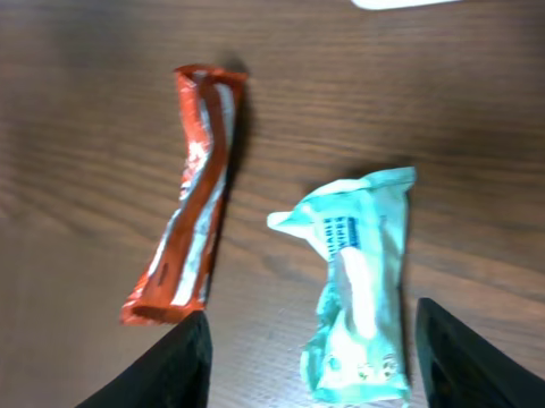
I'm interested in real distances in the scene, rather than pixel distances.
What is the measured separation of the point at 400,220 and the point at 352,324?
0.06m

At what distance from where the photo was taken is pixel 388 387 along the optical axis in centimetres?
17.8

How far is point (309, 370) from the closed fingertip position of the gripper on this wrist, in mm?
97

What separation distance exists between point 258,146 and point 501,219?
157 millimetres

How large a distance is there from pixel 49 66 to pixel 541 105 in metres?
0.39

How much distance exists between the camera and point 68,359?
0.29 meters

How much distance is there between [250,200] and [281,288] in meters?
0.06

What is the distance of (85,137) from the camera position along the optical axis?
1.038ft

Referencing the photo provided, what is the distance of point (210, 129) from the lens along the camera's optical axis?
0.23 m

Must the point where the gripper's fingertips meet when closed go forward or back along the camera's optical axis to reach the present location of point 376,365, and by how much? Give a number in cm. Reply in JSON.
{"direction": "forward", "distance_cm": 7.8}

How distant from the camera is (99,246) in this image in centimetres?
29.3

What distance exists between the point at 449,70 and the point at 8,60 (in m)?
0.39

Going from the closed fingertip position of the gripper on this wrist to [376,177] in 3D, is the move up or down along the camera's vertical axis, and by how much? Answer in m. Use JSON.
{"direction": "up", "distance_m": 0.049}

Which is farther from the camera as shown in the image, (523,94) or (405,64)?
(405,64)

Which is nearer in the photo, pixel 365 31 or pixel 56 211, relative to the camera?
pixel 365 31

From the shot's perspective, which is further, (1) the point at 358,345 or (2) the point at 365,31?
(2) the point at 365,31

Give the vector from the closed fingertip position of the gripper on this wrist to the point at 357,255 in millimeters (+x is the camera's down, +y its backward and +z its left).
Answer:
(-9, -85, -34)

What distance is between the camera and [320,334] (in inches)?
7.13

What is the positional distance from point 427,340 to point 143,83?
0.949ft

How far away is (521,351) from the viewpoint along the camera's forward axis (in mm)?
180

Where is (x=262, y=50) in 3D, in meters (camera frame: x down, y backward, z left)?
(-0.111, -0.265, 0.006)

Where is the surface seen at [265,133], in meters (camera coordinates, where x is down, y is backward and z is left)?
(-0.049, -0.255, 0.004)

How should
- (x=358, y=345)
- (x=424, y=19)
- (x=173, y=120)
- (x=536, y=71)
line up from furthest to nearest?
(x=173, y=120) → (x=424, y=19) → (x=536, y=71) → (x=358, y=345)

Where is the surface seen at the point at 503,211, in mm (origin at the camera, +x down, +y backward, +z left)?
(4, -193, -128)

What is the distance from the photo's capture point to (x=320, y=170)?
0.774ft

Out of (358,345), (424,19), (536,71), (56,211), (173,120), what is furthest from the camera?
(56,211)

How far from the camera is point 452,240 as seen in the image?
200mm
